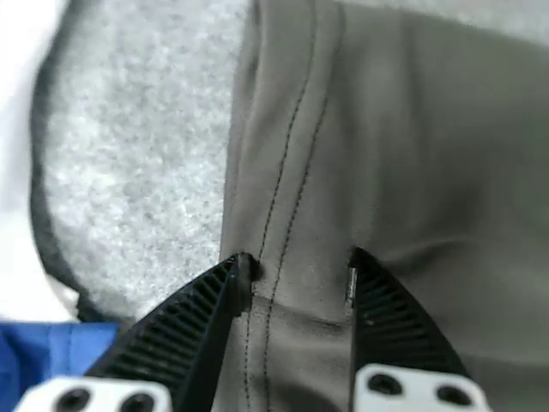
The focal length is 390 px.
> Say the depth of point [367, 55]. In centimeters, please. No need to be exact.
10
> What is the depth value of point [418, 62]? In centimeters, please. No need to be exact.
10
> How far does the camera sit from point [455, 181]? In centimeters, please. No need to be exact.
11
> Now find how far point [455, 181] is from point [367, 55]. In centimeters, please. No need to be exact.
4
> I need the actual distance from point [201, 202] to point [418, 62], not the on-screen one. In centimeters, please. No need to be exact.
7
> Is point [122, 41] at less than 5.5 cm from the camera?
No.
